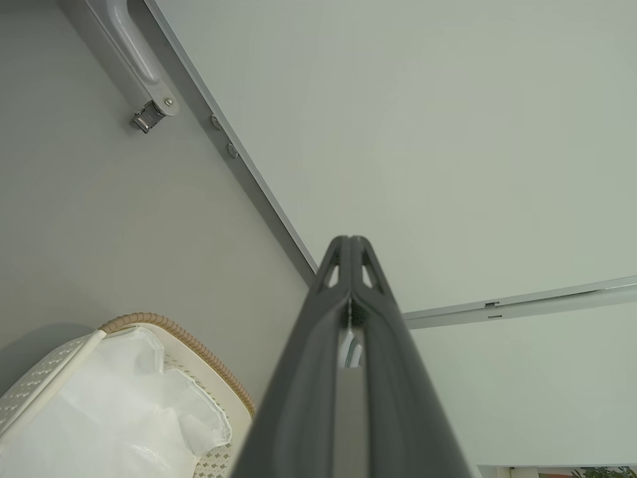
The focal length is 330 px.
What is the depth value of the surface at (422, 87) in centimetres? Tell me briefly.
54.2 centimetres, roughly.
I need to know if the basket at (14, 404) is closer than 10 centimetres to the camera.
nope
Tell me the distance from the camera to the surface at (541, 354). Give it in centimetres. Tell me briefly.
88.1 centimetres.
